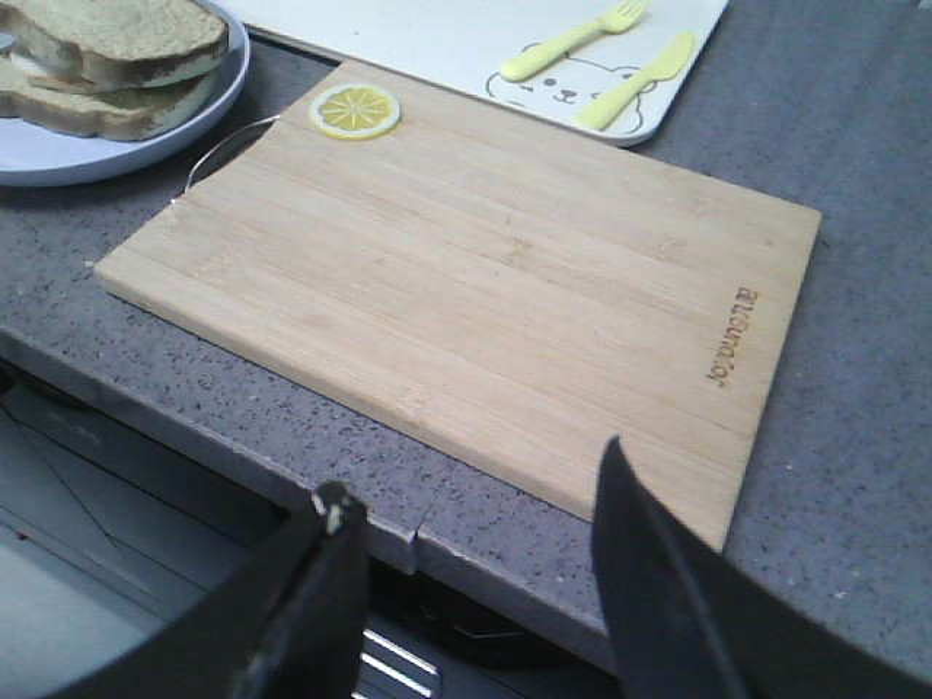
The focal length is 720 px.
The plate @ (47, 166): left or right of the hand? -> Left
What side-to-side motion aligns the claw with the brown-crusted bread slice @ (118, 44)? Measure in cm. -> 21.1 cm to the left
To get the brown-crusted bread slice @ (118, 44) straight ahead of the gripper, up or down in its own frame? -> Up
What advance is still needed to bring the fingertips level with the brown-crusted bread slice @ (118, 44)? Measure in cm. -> 36.7 cm
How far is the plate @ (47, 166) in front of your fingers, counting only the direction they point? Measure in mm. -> 310 mm
